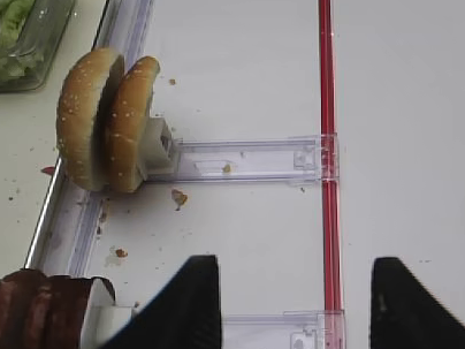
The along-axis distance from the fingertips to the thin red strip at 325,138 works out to 26 centimeters.
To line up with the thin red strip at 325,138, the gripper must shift right.
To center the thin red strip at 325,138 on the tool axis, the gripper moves 2 centimeters to the right and 7 centimeters down.
